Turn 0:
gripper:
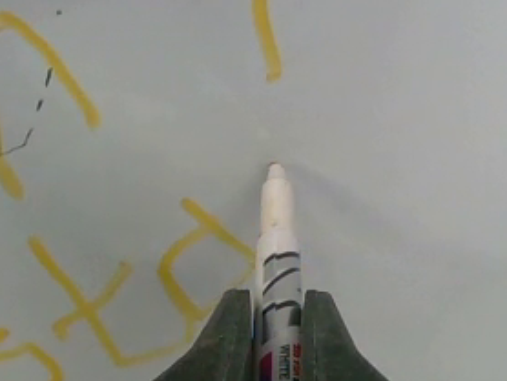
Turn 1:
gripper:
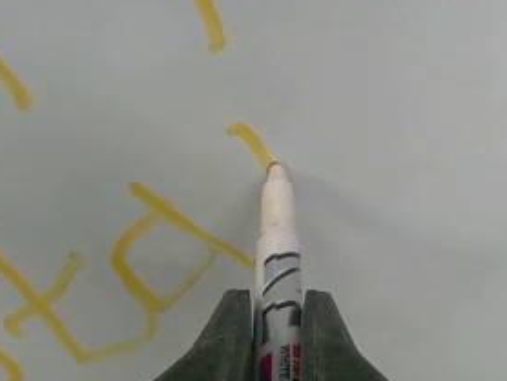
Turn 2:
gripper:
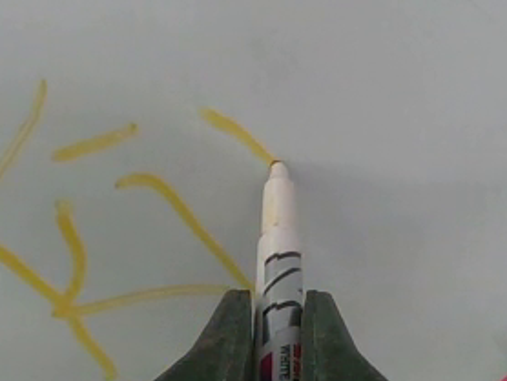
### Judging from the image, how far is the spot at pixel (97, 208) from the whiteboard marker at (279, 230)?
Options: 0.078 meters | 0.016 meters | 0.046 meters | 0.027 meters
0.046 meters

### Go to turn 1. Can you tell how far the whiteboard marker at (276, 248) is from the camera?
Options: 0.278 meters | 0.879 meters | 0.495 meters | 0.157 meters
0.157 meters

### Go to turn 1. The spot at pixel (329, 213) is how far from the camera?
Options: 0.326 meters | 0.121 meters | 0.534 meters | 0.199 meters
0.199 meters

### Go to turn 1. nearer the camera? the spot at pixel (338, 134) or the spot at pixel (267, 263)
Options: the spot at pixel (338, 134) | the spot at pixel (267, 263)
the spot at pixel (267, 263)

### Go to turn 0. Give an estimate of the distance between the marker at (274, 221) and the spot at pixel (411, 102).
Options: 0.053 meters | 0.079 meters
0.053 meters

